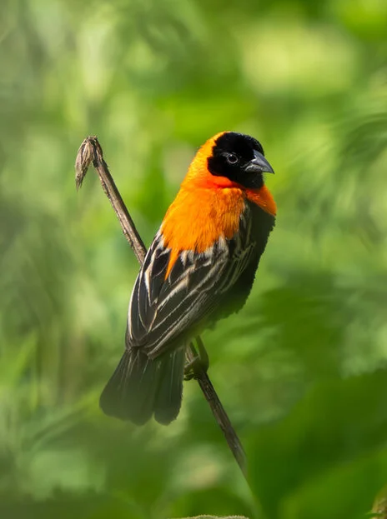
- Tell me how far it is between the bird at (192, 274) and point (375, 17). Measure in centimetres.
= 20.1
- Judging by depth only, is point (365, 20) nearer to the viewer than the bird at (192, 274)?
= No
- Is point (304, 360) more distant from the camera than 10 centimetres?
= Yes
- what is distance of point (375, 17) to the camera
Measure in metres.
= 0.632
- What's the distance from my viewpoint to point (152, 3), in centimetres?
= 68.8
